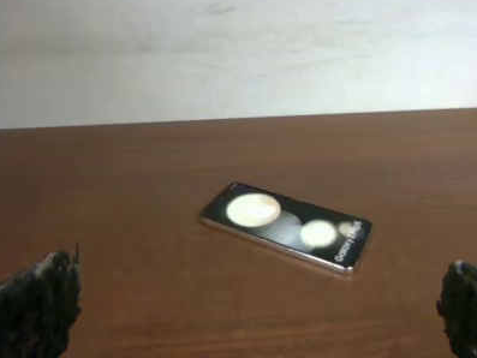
### What's the left-right separation from the fingertips to the phone at 319,233?
Right by 5.0 cm

### What forward distance along the gripper's axis separates the fingertips from the phone at 319,233?
22.7 cm

